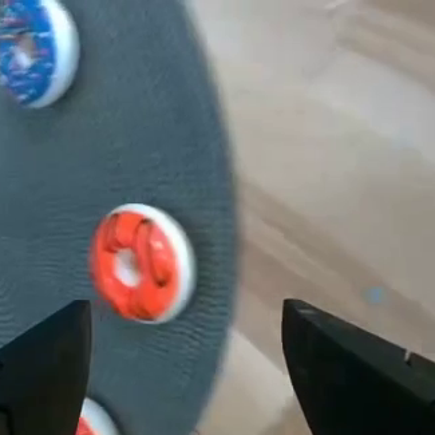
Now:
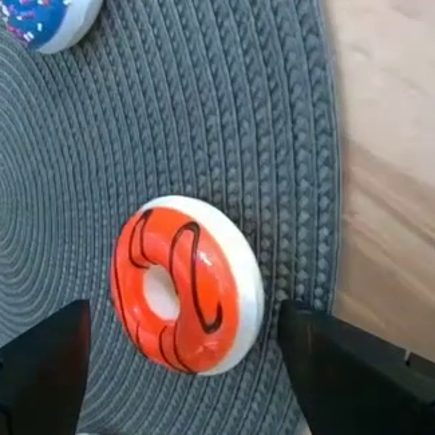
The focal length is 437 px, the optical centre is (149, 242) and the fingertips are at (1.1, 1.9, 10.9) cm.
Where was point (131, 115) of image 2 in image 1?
[98, 152]
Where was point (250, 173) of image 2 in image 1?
[182, 187]
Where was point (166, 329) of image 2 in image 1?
[132, 293]
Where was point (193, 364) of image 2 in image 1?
[150, 314]
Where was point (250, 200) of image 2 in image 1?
[182, 204]
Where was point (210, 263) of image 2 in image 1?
[160, 244]
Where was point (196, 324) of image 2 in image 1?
[152, 287]
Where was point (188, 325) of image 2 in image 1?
[146, 289]
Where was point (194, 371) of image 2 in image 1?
[152, 318]
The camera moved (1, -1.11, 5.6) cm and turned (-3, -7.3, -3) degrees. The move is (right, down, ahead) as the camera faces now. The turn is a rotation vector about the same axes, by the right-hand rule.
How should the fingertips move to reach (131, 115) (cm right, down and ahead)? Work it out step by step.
Same point in image 1: (98, 152)
Lens distortion: small
Without the rotation = (98, 152) rotated by (3, 7.3, 3) degrees = (159, 127)
Disparity in x = 159 - 131 = 28 px
Pixels from centre = 159 - 149 = 10 px
Depth = (focal length × move right - pixels from centre × move ahead) / disparity = (437 × 1 - 10 × 5.6) / 28 = (437 - 56) / 28 = 381 / 28 = 13.6 cm
Right of the camera = (x - centre x) × depth / focal length = (131 - 149) × 13.6 / 437 = -0.6 cm
Down from the camera = (y - centre y) × depth / focal length = (115 - 242) × 13.6 / 437 = -4.0 cm
From the fingertips = (right, down, depth) - fingertips = (-0.6, -4.0, 13.6) - (1.1, 1.9, 10.9) = (-1.7, -5.9, 2.7) cm
If I closed now, would that point be between the fingertips? no
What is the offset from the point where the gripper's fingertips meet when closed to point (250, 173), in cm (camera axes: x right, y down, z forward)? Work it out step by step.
Same point in image 1: (182, 187)
Lens distortion: small
Without the rotation = (182, 187) rotated by (3, 7.3, 3) degrees = (243, 166)
Disparity in x = 243 - 250 = -7 px, too small to triangulate
Estimated depth ≈ 10.6 cm
Right of the camera = (x - centre x) × depth / focal length = (250 - 149) × 10.6 / 437 = 2.4 cm
Down from the camera = (y - centre y) × depth / focal length = (173 - 242) × 10.6 / 437 = -1.7 cm
From the fingertips = (right, down, depth) - fingertips = (2.4, -1.7, 10.6) - (1.1, 1.9, 10.9) = (1.3, -3.6, -0.3) cm
If I closed now, would that point be between the fingertips? no
